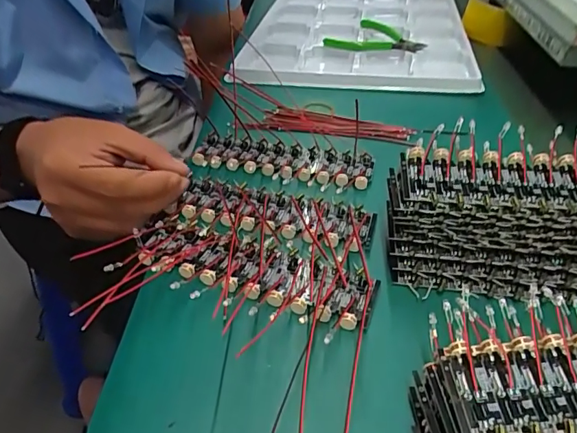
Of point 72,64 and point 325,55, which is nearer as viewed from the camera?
point 72,64

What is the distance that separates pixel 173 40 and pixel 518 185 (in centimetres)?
56.2

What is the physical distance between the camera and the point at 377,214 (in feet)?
1.185

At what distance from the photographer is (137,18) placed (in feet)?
1.900

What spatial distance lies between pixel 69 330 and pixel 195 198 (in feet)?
1.619

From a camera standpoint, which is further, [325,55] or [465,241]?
[325,55]

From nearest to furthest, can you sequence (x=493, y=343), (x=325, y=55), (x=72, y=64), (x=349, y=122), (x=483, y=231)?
(x=493, y=343) → (x=483, y=231) → (x=349, y=122) → (x=72, y=64) → (x=325, y=55)

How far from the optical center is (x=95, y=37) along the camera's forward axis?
53.3 centimetres

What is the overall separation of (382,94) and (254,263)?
0.300 meters

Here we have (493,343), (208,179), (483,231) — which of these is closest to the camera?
(493,343)

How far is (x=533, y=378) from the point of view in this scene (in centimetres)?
22.0

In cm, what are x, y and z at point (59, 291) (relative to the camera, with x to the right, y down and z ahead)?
(-33.6, 10.9, 70.1)

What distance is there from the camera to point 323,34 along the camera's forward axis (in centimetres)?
67.4

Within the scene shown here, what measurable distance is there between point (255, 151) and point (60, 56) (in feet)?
0.959

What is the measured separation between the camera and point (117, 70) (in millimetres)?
561

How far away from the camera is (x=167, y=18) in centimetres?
67.9

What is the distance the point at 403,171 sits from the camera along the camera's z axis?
30.7cm

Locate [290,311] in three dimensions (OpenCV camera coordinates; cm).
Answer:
(0.1, 5.9, 29.4)

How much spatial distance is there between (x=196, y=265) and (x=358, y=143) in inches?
7.70

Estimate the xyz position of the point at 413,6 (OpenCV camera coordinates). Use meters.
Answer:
(0.204, -0.344, 0.782)

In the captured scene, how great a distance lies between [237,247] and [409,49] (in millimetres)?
392

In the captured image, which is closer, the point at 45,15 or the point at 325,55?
the point at 45,15

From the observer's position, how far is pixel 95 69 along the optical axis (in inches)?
22.21
